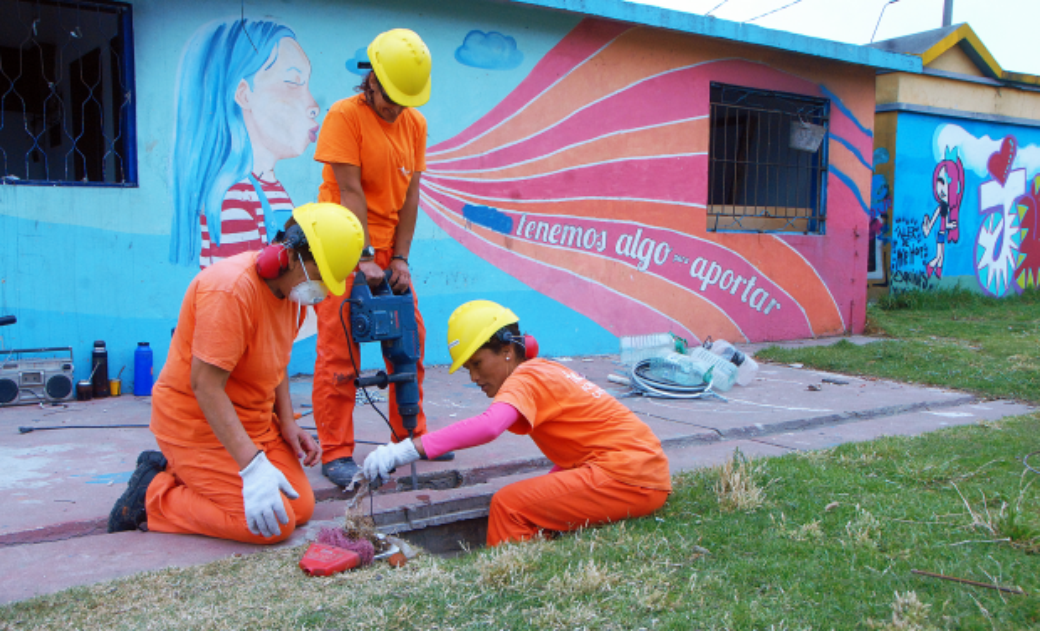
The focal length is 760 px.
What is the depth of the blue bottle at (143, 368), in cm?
559.0
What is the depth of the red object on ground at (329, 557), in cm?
265.6
